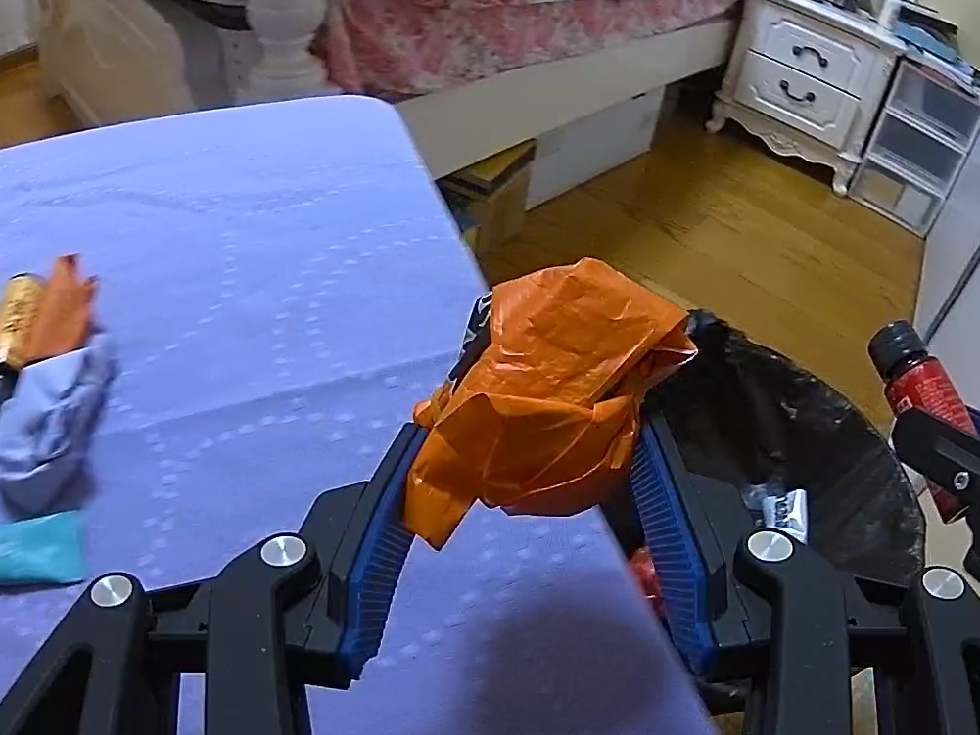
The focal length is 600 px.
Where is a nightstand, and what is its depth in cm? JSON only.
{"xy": [807, 77], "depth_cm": 165.8}
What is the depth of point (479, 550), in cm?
15.9
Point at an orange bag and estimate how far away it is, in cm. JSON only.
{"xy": [535, 431], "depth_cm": 10.0}
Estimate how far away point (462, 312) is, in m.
0.236
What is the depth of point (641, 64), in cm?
138.0
